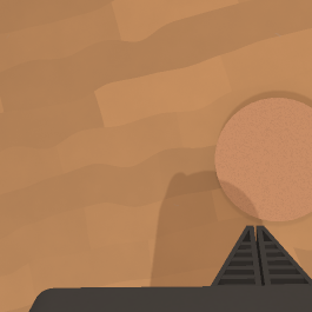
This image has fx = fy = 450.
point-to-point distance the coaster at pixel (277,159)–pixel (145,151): 108 mm.
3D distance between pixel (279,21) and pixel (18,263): 300 mm.
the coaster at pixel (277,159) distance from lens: 349 mm.
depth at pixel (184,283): 379 mm.
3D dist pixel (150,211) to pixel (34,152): 111 mm.
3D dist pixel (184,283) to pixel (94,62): 197 mm.
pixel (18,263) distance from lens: 412 mm.
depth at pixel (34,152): 401 mm.
